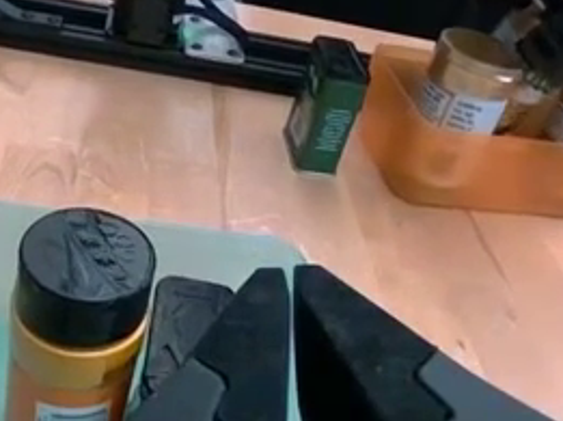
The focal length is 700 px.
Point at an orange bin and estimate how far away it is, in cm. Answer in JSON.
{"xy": [449, 167], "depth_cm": 47.8}
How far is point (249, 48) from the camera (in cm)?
59.9
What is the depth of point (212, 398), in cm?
6.6
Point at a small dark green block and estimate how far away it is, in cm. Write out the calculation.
Pixel: (328, 100)
Edges: (306, 169), (347, 42)
Size in pixels = √((347 − 306)² + (169 − 42)²) = 133 px
Physical size ≈ 9.4 cm
Distance from the camera = focal length × physical size ÷ size in pixels = 700 × 9.4 ÷ 133 = 49.5 cm
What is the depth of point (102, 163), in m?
0.458
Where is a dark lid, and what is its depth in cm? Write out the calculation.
Pixel: (85, 281)
Edges: (76, 345), (92, 210)
Size in pixels = √((92 − 76)² + (345 − 210)²) = 136 px
Physical size ≈ 4.6 cm
Distance from the camera = focal length × physical size ÷ size in pixels = 700 × 4.6 ÷ 136 = 23.7 cm
